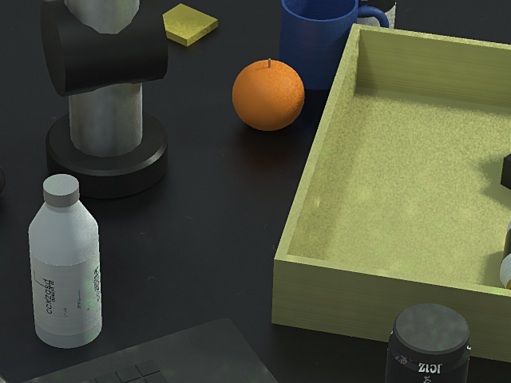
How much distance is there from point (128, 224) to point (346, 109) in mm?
284

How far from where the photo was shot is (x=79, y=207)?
1.514 m

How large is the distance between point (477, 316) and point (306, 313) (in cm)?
15.4

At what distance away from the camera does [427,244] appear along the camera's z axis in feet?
5.574

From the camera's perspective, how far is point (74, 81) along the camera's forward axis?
1.666 meters

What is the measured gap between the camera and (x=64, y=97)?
1885 millimetres

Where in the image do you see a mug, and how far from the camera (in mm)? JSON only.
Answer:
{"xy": [318, 37], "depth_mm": 1867}

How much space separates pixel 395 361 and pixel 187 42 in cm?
63.1

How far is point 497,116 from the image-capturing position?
187.2 cm

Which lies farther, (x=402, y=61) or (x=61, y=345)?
(x=402, y=61)

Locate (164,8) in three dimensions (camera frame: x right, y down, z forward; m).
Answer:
(-0.104, -0.209, 2.032)

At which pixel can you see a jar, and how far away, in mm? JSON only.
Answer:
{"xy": [428, 346], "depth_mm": 1426}

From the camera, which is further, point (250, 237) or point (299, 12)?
point (299, 12)

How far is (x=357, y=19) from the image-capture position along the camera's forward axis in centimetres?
195.1

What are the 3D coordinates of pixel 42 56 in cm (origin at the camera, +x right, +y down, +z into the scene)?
(-23.2, -14.8, 194.7)

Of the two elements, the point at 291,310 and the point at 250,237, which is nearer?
the point at 291,310

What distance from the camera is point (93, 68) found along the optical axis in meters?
1.662

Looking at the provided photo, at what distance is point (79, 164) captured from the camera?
1733 mm

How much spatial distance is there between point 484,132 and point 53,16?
1.563ft
